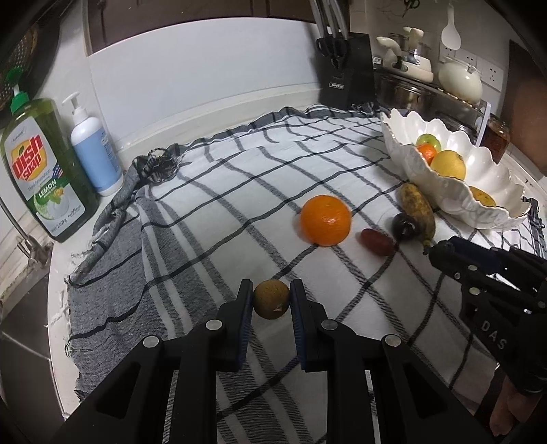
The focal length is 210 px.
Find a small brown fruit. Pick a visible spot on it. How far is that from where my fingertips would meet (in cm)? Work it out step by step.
Where the fingertips would meet: pixel (270, 286), depth ≈ 13.1 cm
Small brown fruit: pixel (270, 298), depth ≈ 10.7 cm
Forward = object depth - fingertip depth = 10.7 - 13.1 = -2.4 cm
Right of the fingertips ≈ 0.0 cm
Down from the fingertips ≈ 0.0 cm
Total distance = √(forward² + right² + down²) = √((-2.4)² + 0.0² + 0.0²) = 2.4 cm
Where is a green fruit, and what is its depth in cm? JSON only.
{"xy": [426, 137], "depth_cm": 24.8}
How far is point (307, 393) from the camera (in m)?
0.106
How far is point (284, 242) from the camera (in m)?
0.190
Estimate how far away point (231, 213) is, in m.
0.218
